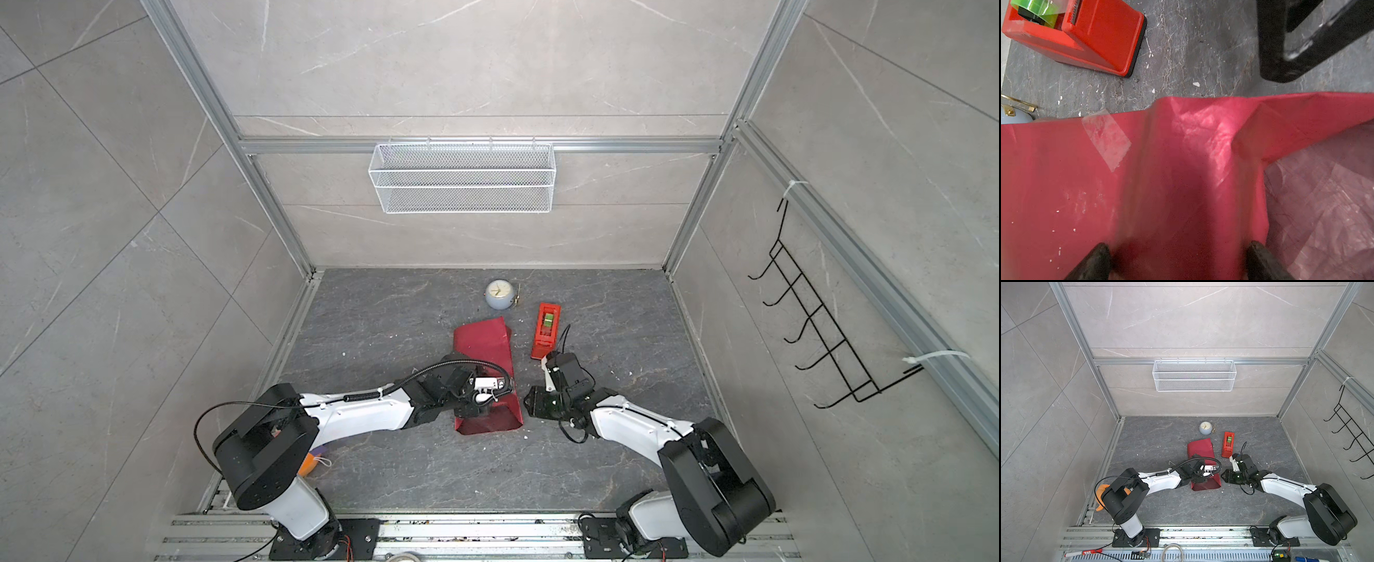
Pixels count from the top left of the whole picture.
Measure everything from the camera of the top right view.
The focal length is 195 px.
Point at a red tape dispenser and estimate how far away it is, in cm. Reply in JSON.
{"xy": [1075, 25], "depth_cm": 15.2}
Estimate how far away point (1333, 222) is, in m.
0.11
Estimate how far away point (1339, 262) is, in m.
0.11
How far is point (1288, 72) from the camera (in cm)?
9.1
